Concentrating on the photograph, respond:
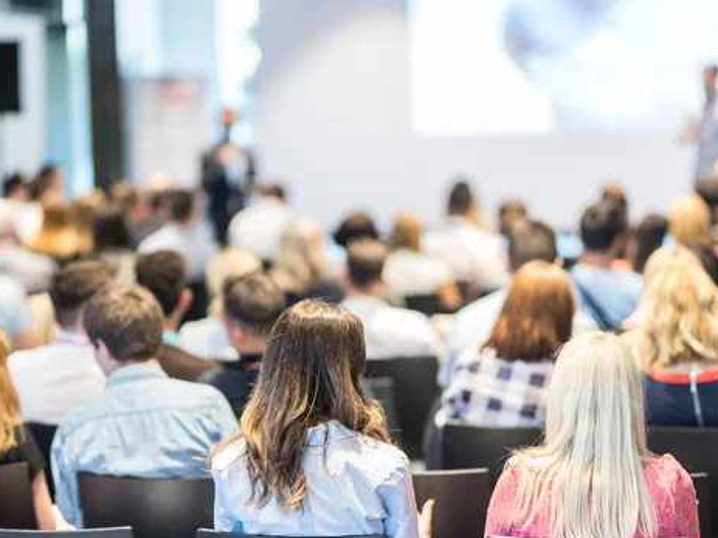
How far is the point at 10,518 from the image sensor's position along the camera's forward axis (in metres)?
3.40

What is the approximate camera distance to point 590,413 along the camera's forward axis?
2635 mm

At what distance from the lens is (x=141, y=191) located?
10.5 m

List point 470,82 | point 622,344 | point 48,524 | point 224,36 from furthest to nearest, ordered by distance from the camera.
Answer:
point 224,36
point 470,82
point 48,524
point 622,344

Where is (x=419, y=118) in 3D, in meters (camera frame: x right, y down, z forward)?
(0.53, -1.33, 11.86)

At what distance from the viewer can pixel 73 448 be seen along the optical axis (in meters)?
3.52

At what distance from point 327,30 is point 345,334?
31.5ft

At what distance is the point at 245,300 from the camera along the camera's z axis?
13.7 feet

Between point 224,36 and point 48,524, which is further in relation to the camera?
point 224,36

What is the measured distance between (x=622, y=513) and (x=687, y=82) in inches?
351

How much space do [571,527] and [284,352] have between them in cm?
66

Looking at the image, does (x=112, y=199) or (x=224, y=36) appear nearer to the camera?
(x=112, y=199)

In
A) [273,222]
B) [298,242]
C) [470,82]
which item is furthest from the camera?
[470,82]

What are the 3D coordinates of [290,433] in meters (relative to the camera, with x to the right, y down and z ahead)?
(-0.14, 0.33, 2.67)

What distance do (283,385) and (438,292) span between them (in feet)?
14.6

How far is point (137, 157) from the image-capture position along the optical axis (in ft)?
51.4

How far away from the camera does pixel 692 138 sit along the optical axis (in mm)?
10458

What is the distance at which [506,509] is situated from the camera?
271cm

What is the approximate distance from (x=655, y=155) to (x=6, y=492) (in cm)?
870

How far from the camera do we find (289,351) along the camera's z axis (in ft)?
8.88

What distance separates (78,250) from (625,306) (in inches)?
126

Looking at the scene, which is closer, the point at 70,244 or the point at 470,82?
the point at 70,244

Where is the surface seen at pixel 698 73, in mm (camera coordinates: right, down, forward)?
(2767, -1592, 10912)
